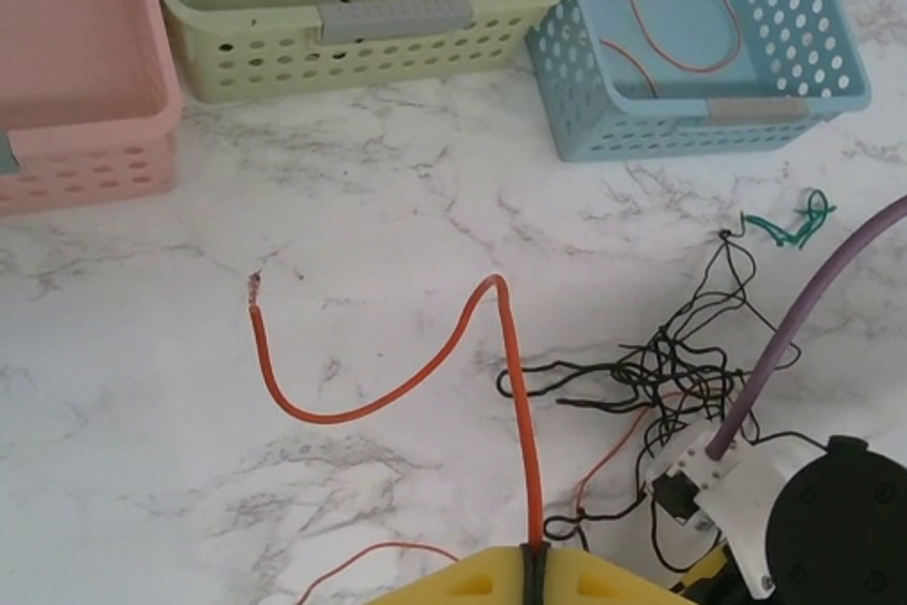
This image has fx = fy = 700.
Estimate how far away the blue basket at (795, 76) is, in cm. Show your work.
Actual size ≈ 21.9 cm
Edge pixels: (532, 55), (852, 41)
Apparent size = √((852 − 532)² + (55 − 41)²) = 320 px
Depth = focal length × actual size ÷ apparent size = 700 × 21.9 ÷ 320 = 47.9 cm
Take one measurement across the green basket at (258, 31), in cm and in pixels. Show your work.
Actual size ≈ 20.0 cm
Edge pixels: (170, 24), (535, 24)
Apparent size = 535 − 170 = 365 px
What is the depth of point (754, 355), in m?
0.48
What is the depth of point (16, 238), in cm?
33.4
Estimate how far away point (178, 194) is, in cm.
36.6
